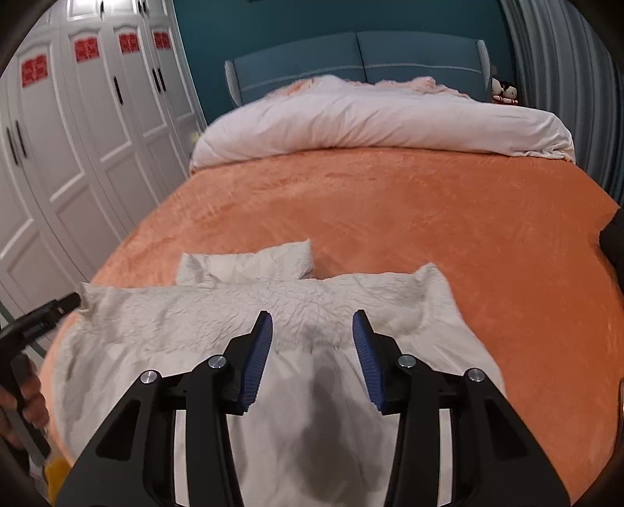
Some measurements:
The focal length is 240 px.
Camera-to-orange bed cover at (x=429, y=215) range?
around 40 cm
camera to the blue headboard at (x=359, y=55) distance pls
around 117 cm
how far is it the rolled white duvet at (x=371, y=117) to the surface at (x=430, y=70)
around 105 cm
